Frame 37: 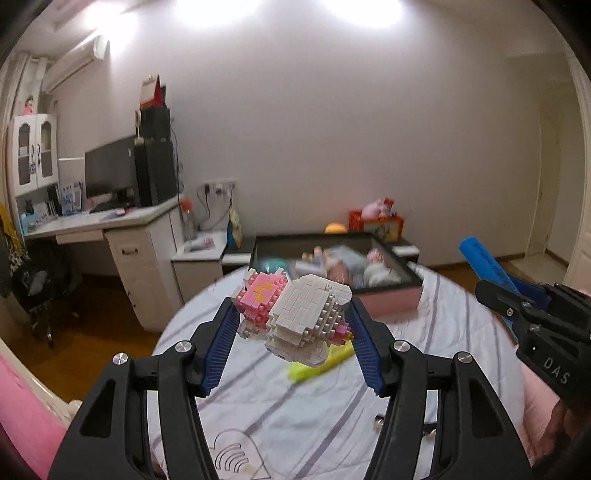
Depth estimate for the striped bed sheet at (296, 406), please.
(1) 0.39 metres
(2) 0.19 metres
(2) 0.19 metres
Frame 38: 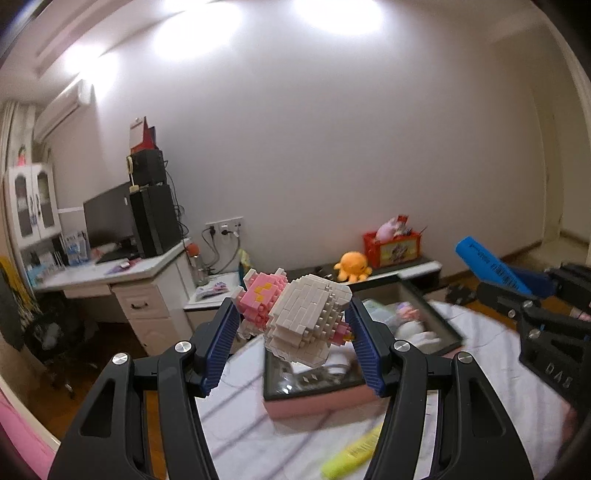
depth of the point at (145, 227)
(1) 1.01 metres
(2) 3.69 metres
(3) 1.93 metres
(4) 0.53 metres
(1) 1.01 metres
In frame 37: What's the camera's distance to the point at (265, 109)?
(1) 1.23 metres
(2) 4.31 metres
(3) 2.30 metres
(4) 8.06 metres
(1) 1.23 metres
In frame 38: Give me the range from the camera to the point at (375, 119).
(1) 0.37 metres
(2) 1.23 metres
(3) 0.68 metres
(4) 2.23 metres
(2) 1.23 metres
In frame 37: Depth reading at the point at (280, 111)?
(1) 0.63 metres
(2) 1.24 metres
(2) 1.24 metres
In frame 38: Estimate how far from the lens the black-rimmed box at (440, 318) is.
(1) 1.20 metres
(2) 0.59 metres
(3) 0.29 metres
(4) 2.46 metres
(3) 0.29 metres
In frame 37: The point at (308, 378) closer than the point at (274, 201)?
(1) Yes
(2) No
(1) Yes
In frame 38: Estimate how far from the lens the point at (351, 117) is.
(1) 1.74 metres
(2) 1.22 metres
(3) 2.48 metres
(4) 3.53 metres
(2) 1.22 metres
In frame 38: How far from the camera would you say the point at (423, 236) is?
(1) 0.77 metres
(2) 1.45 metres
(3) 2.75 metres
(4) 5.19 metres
(2) 1.45 metres
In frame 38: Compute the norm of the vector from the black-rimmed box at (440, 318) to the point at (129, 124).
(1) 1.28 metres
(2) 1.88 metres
(2) 1.88 metres
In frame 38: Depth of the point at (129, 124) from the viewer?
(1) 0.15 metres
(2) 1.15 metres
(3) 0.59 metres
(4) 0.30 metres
(2) 1.15 metres
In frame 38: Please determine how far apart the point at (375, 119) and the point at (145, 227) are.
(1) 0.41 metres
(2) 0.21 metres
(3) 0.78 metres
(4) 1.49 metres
(4) 1.49 metres
